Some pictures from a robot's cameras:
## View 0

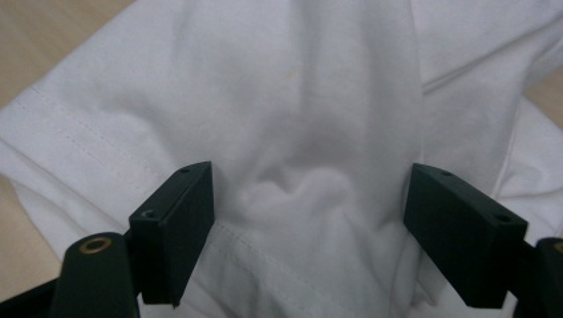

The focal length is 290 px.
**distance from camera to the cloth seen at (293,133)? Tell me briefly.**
Depth: 90 mm.

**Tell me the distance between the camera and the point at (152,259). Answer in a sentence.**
I'd say 61 mm.

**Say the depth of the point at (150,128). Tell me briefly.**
Estimated at 93 mm.

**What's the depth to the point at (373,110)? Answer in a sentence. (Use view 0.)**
Its depth is about 88 mm.

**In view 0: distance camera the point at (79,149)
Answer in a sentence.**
I'd say 92 mm.

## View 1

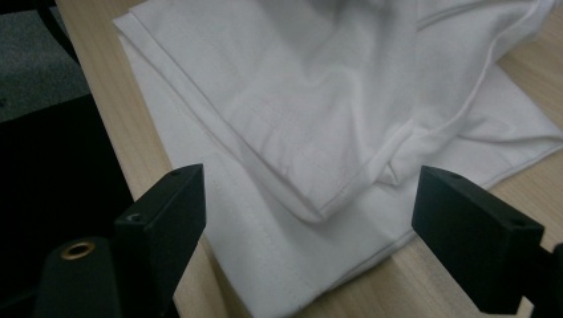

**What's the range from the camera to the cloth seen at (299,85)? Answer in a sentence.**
I'd say 151 mm.

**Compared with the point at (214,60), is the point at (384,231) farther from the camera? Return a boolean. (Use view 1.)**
False

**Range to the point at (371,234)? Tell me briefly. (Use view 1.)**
113 mm.

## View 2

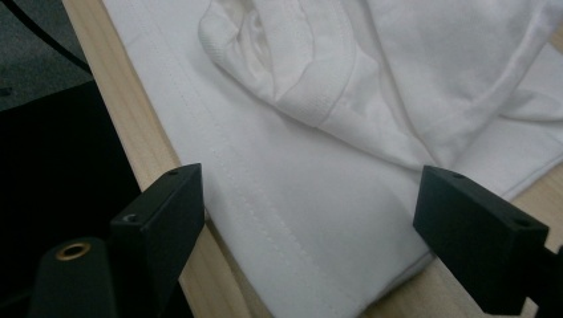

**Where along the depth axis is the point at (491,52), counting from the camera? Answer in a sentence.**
It's roughly 101 mm from the lens.

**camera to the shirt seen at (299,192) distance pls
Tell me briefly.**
Estimated at 105 mm.

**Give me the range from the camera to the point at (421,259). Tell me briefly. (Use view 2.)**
Estimated at 94 mm.

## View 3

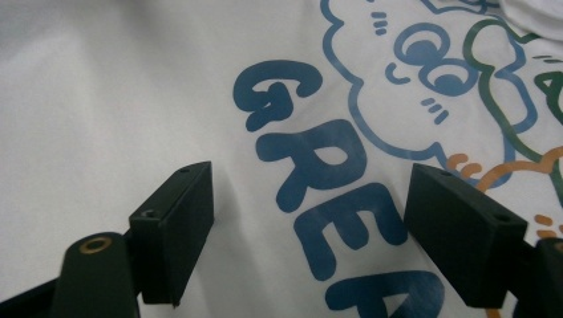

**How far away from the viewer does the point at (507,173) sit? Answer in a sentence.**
The depth is 108 mm.

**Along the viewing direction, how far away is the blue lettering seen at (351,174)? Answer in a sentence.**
That's 109 mm.

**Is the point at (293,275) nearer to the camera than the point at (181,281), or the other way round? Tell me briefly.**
Going with the point at (181,281).

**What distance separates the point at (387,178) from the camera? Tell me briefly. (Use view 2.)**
Close to 108 mm.

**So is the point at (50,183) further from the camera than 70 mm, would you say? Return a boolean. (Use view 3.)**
True

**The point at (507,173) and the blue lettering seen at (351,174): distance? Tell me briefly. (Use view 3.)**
About 59 mm.

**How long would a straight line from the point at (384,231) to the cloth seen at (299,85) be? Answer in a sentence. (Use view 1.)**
It comes to 83 mm.

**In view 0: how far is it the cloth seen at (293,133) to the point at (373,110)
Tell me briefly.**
Approximately 26 mm.

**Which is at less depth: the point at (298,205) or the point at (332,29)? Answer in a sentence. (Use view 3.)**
That would be the point at (298,205).

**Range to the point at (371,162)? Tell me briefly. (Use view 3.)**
About 111 mm from the camera.

